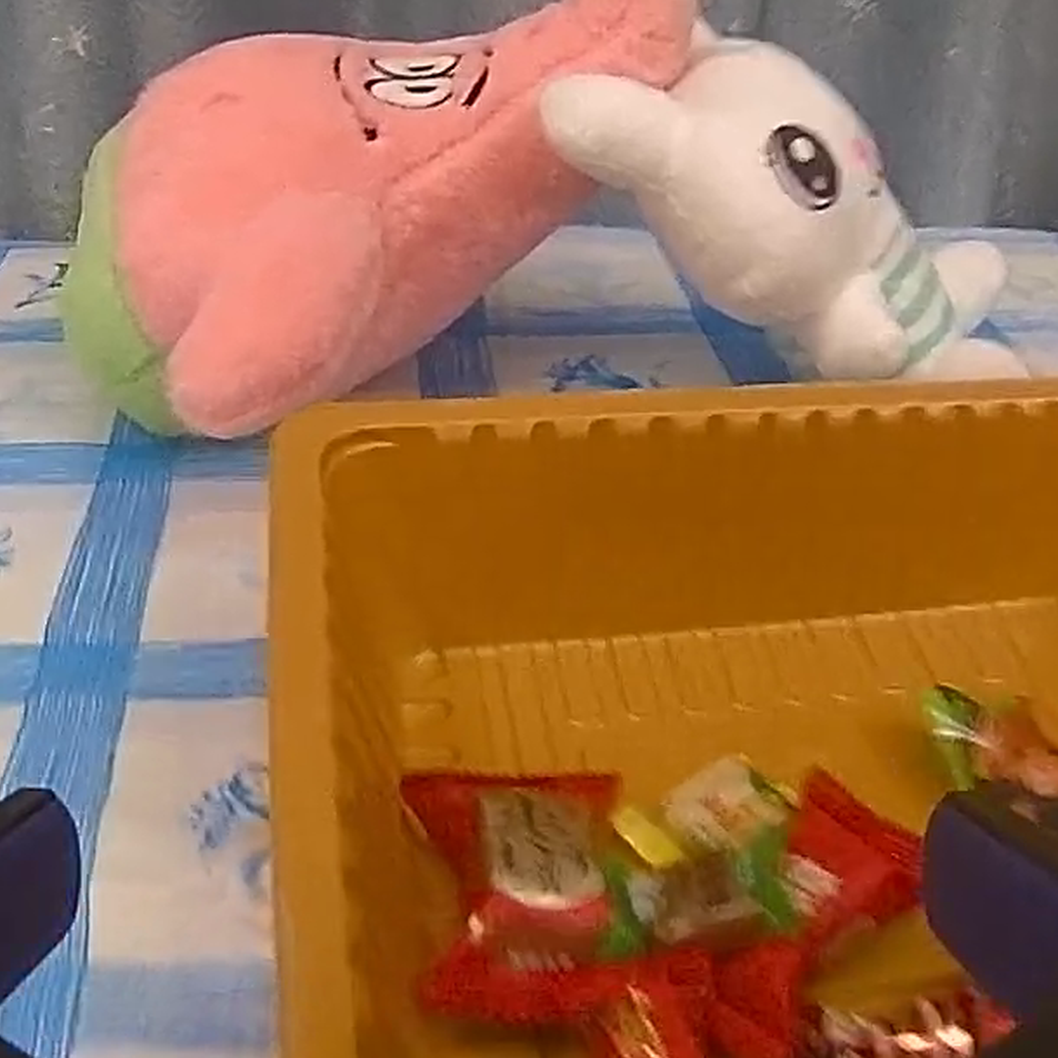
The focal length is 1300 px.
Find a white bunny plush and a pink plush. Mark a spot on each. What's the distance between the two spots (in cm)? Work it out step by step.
White bunny plush: pixel (755, 176), depth ≈ 38.1 cm
Pink plush: pixel (311, 207), depth ≈ 38.7 cm
Offset in the image plane ≈ 13.6 cm
Depth offset = 38.7 - 38.1 = 0.6 cm
Total distance = sqrt(offset in the image plane^2 + depth offset^2) = sqrt(13.6^2 + 0.6^2) = 13.6 cm
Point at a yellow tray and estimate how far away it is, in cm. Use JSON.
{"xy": [639, 583], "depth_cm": 34.8}
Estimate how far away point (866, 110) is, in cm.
64.0
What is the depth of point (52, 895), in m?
0.122
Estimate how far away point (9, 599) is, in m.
0.368
